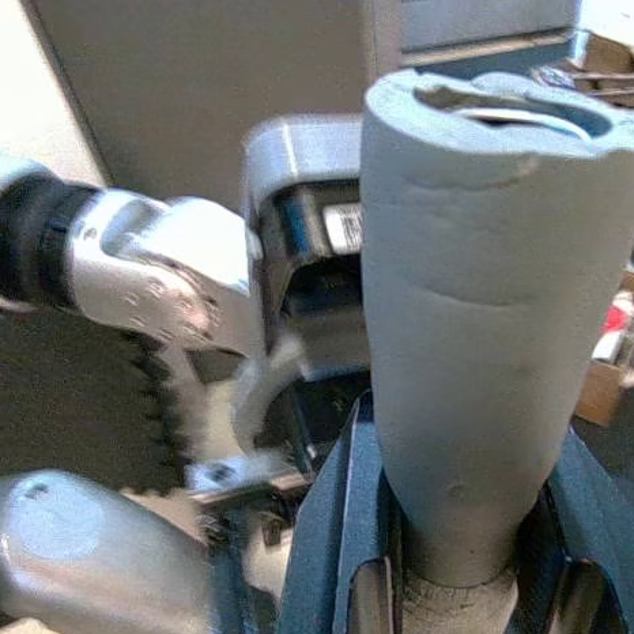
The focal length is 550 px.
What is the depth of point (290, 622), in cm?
6.1
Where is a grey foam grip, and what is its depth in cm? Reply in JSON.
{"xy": [502, 227], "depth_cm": 5.2}
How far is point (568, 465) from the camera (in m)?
0.074
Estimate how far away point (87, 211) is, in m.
0.269
